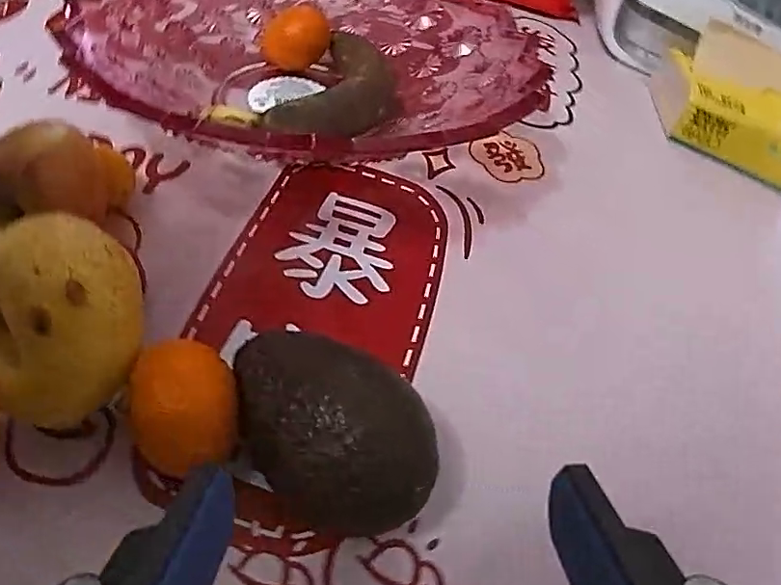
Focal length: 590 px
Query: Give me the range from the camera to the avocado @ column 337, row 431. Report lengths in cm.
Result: ~16.7 centimetres
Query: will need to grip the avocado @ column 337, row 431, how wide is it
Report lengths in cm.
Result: ~5.9 centimetres
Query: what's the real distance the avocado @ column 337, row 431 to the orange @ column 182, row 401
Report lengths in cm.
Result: ~4.9 centimetres
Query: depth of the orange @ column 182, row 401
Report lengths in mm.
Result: ~172 millimetres
